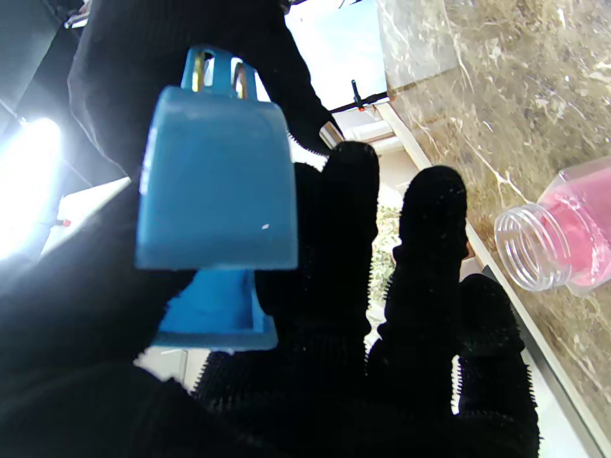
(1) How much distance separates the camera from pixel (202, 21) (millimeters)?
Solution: 143 mm
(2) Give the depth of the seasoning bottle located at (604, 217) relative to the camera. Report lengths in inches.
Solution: 6.7 in
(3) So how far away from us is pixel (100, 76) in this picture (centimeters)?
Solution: 14.1 cm
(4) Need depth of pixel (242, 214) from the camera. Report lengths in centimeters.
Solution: 7.0 cm
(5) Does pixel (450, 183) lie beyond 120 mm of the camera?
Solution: No
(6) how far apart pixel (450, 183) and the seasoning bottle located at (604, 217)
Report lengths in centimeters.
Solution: 13.0 cm
